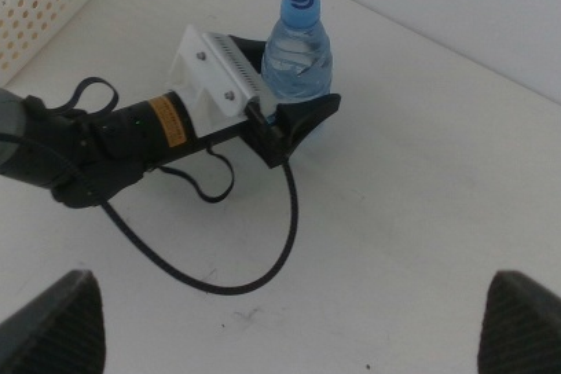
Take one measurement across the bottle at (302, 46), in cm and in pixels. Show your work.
Real size ≈ 5.6 cm
Opposite edges: (266, 46), (330, 46)
Size in pixels = 330 - 266 = 64 px
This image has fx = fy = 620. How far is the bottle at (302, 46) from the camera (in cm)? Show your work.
Distance from the camera = focal length · real size / size in pixels = 620 · 5.6 / 64 = 54.2 cm
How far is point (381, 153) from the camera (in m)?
0.64
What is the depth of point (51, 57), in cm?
68.7
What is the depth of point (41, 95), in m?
0.66
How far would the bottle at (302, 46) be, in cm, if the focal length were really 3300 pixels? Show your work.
Distance from the camera = focal length · real size / size in pixels = 3300 · 5.6 / 64 = 288.8 cm
